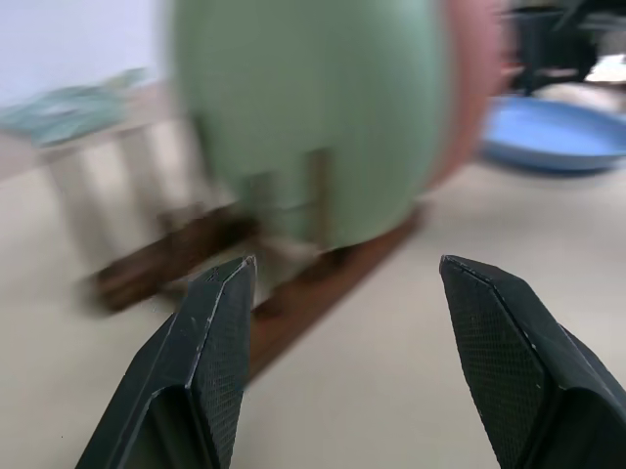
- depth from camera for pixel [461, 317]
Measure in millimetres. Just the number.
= 92
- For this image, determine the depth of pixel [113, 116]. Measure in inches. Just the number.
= 19.3
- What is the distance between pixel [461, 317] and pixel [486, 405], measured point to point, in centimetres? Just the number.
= 2.1
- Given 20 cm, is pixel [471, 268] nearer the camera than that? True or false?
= true
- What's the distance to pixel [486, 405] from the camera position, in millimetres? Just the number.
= 79
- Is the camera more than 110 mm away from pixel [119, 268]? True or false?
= true
